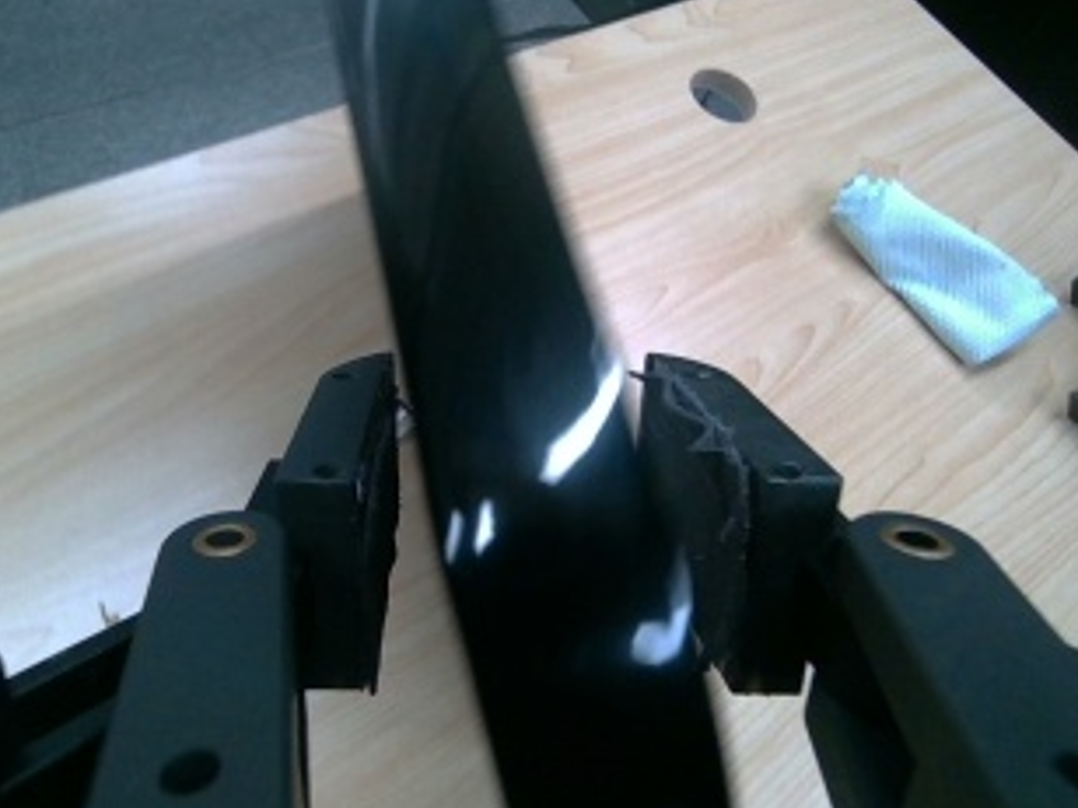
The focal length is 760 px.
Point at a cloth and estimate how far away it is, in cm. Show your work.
Location: (946, 271)
Edge pixels: (854, 174), (1019, 340)
Size in pixels = √((1019 − 854)² + (340 − 174)²) = 234 px
Real size ≈ 13.4 cm
Depth = focal length × real size ÷ size in pixels = 760 × 13.4 ÷ 234 = 43.5 cm
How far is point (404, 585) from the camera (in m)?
0.33
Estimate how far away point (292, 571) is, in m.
0.07
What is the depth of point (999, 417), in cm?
43.8
